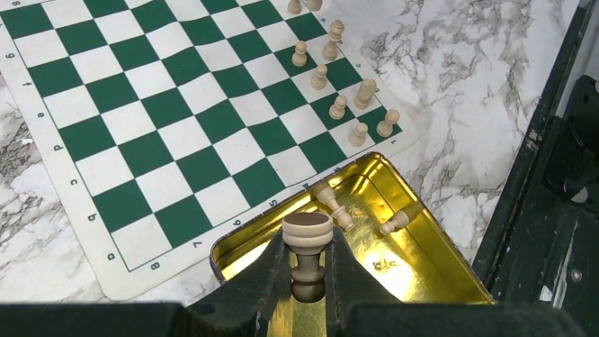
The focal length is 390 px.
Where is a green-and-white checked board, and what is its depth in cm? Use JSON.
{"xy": [184, 131], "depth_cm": 36.9}
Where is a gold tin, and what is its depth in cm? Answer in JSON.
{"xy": [412, 259], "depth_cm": 36.2}
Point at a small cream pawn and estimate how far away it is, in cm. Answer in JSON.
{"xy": [386, 124], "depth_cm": 40.6}
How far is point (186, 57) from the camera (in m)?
0.401
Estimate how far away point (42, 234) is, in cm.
30.8
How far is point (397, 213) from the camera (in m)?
0.363
